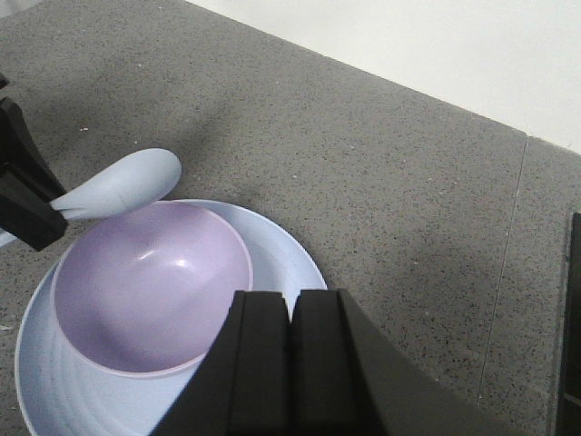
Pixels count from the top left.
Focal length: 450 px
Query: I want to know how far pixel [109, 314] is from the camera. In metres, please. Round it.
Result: Somewhere near 0.33 metres.
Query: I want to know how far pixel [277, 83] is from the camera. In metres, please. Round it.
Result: Somewhere near 0.56 metres.
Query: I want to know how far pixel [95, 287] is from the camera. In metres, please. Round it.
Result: Somewhere near 0.33 metres.
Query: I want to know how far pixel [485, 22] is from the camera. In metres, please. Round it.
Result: Somewhere near 0.50 metres.
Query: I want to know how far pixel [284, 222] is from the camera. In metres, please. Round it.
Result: Somewhere near 0.43 metres.
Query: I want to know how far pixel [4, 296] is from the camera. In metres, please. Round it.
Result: Somewhere near 0.35 metres.
